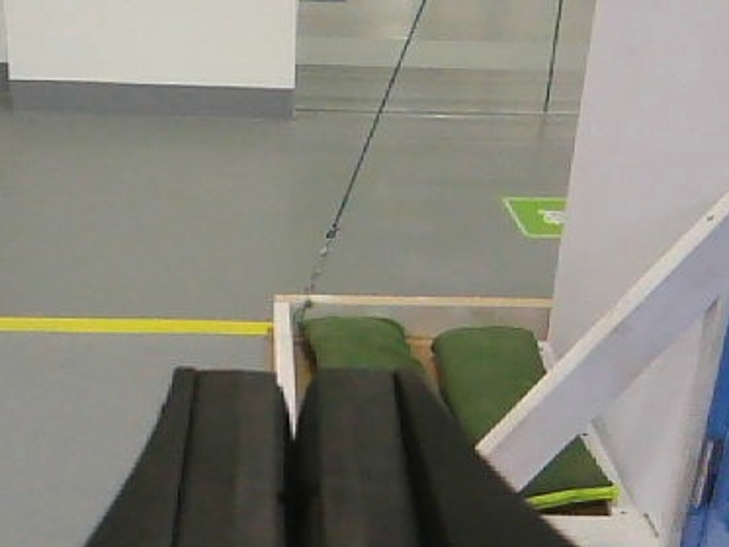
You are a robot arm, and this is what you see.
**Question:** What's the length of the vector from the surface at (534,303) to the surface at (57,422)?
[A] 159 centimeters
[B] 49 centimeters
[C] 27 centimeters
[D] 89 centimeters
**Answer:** [D] 89 centimeters

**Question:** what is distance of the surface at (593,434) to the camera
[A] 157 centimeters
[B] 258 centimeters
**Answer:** [A] 157 centimeters

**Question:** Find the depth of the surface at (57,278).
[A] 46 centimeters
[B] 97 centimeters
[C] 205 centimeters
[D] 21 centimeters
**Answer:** [C] 205 centimeters

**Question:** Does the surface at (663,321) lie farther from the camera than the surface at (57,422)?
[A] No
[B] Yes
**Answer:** [A] No

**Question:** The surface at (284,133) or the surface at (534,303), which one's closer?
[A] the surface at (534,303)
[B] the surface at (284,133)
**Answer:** [A] the surface at (534,303)

